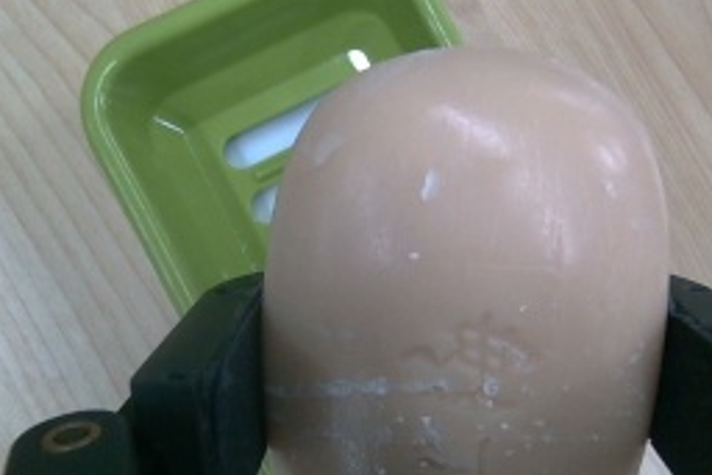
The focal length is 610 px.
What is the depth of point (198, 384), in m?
0.06
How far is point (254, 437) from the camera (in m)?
0.08
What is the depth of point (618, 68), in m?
0.19
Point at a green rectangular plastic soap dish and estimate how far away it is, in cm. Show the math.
Location: (209, 81)
Edges: (119, 190), (447, 14)
Size in the image = √((447 - 119)² + (190 - 14)²) = 372 px
True size ≈ 9.2 cm
Depth = focal length · true size / size in the image = 610 · 9.2 / 372 = 15.1 cm
